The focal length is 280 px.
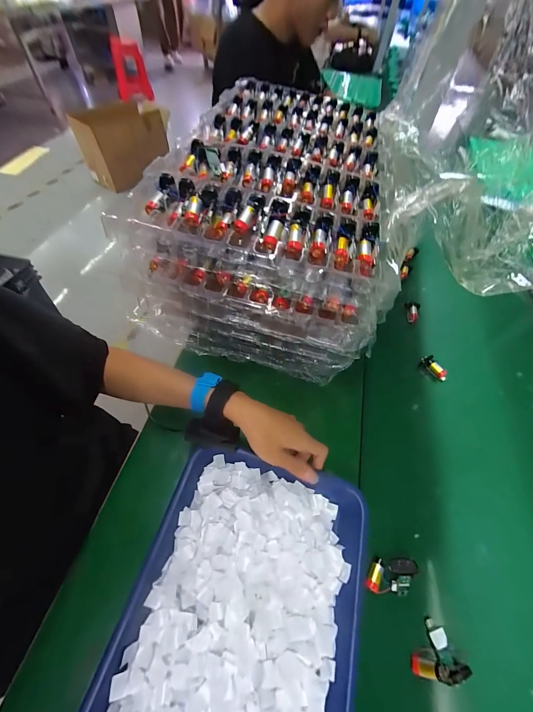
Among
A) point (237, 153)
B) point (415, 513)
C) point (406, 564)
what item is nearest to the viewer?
point (406, 564)

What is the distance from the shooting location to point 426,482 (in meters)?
0.668

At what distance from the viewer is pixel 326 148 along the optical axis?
1.464 ft

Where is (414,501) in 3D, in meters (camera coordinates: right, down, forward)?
(0.347, 0.340, 0.663)

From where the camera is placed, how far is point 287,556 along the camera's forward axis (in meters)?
0.354

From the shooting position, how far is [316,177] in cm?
38.3

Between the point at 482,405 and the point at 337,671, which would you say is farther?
the point at 482,405

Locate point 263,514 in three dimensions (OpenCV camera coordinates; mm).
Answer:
(-4, 210, 376)

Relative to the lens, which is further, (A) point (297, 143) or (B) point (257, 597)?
(A) point (297, 143)

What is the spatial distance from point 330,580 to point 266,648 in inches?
3.82

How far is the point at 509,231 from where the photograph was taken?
0.358 meters

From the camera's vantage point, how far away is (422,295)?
0.699 m

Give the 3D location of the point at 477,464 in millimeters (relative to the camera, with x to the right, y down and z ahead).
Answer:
(480, 248, 643)

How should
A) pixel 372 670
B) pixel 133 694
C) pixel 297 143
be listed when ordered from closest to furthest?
pixel 133 694 → pixel 297 143 → pixel 372 670

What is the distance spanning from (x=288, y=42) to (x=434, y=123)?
81.1 cm

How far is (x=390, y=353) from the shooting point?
28.10 inches

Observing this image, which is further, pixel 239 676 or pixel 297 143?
pixel 297 143

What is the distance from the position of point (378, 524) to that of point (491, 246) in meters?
0.619

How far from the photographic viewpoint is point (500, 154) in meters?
0.369

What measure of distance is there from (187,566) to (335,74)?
2.617m

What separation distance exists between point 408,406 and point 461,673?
479 millimetres

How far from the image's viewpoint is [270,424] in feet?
1.181

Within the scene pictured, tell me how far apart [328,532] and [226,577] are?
139mm
